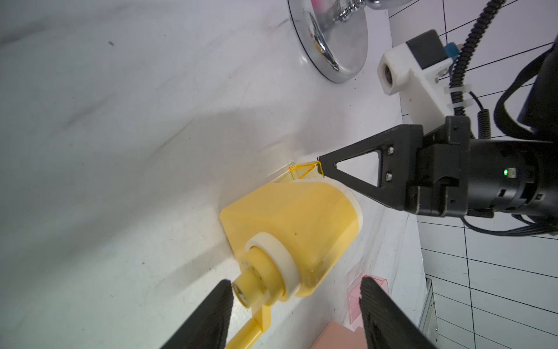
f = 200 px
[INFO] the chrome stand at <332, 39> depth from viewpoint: 23 centimetres
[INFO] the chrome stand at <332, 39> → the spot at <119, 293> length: 29 centimetres
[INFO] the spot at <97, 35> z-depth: 10 centimetres
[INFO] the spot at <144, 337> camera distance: 11 centimetres
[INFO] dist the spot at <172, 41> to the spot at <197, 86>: 3 centimetres
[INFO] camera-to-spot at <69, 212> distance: 10 centimetres
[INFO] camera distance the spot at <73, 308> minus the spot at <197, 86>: -4 centimetres
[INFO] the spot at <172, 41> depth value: 13 centimetres
